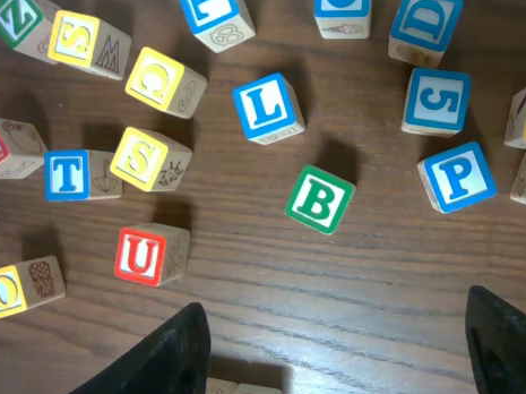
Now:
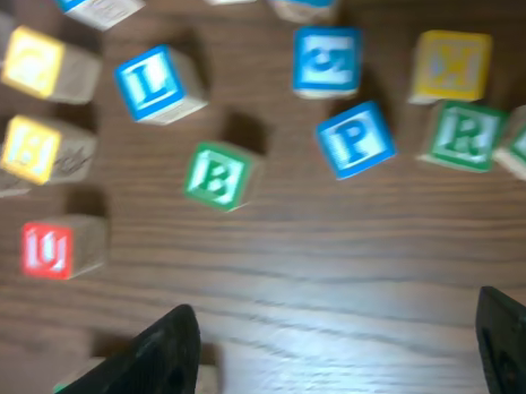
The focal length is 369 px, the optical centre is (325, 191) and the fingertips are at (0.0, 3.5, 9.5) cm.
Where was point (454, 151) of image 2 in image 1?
out of view
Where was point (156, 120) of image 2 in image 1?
[257, 141]
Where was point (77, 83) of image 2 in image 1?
[187, 100]
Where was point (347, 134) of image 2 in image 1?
[454, 170]
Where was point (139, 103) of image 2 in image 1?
[252, 124]
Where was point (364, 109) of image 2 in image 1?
[469, 148]
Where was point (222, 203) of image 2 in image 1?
[324, 225]
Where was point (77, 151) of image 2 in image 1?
[177, 163]
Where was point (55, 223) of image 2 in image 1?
[150, 231]
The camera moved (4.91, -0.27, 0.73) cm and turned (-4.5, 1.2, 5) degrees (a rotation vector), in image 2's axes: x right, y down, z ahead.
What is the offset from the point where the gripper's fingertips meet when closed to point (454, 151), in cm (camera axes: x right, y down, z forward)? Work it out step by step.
Same point in image 1: out of view, so can't triangulate
Depth by eye ≈ 17.9 cm
Right of the camera = (x − centre x) × depth / focal length = (454 − 325) × 17.9 / 369 = 6.3 cm
Down from the camera = (y − centre y) × depth / focal length = (151 − 191) × 17.9 / 369 = -1.9 cm
Offset = (right, down, depth) − fingertips = (6.3, -1.9, 17.9) − (0.0, 3.5, 9.5) = (6.3, -5.4, 8.4) cm
Would the fingertips close on that exact spot? no
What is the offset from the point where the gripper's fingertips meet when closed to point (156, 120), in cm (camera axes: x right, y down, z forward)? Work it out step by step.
Same point in image 1: (257, 141)
Lens distortion: small
Corrected for the turn = (257, 141) rotated by (4.5, -1.2, -5) degrees = (243, 117)
Disparity in x = 243 − 156 = 87 px
Pixels from centre = 243 − 325 = -82 px
Depth = (focal length × move right − pixels from centre × move ahead) / disparity = (369 × 4.91 − (-82) × 0.73) / 87 = (1811.79 − (-59.86)) / 87 = 1871.65 / 87 = 21.5 cm
Right of the camera = (x − centre x) × depth / focal length = (156 − 325) × 21.5 / 369 = -9.8 cm
Down from the camera = (y − centre y) × depth / focal length = (120 − 191) × 21.5 / 369 = -4.1 cm
Offset = (right, down, depth) − fingertips = (-9.8, -4.1, 21.5) − (0.0, 3.5, 9.5) = (-9.8, -7.6, 12.0) cm
Would the fingertips close on that exact spot? no
